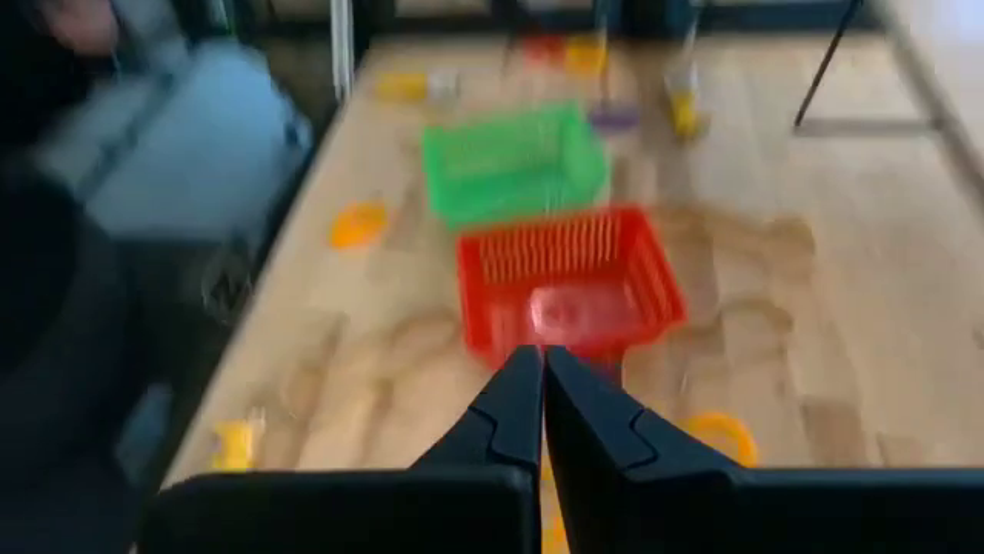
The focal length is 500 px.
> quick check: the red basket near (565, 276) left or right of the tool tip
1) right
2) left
1) right
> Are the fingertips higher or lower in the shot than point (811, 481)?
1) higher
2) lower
1) higher
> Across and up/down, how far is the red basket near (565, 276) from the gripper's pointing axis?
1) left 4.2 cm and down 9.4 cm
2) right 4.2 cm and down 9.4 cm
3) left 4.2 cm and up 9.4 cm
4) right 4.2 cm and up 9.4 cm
2) right 4.2 cm and down 9.4 cm
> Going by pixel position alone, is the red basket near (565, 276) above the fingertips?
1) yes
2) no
1) yes
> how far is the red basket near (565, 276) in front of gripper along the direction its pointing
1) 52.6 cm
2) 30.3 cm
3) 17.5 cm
2) 30.3 cm
